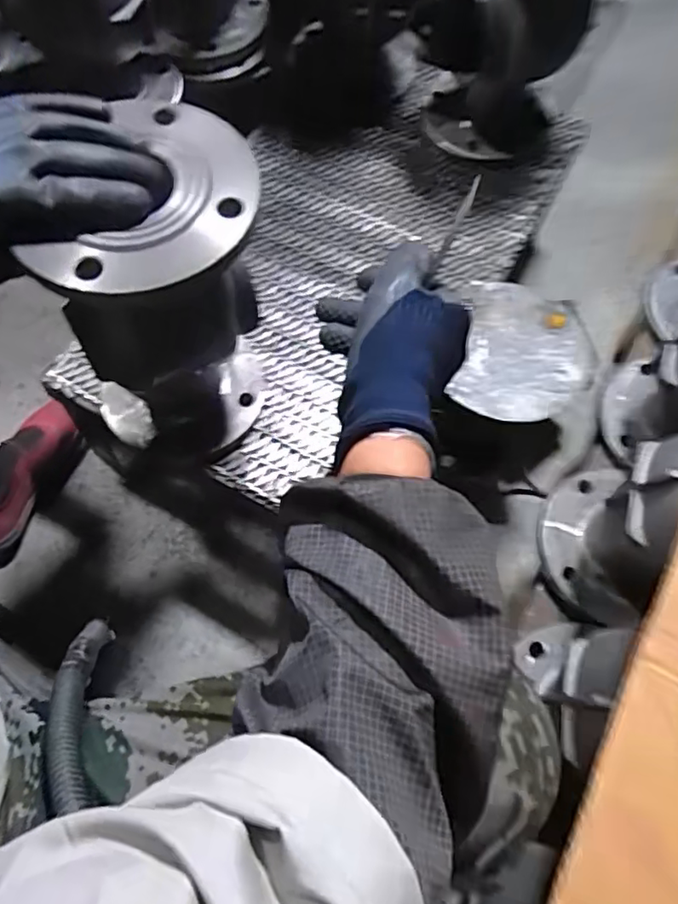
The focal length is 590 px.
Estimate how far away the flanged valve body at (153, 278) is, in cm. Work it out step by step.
Edges: (137, 99), (137, 449)
True size ~ 30.7 cm
Size in pixels = 449 - 99 = 350 px
Depth = focal length * true size / size in pixels = 590 * 30.7 / 350 = 51.8 cm
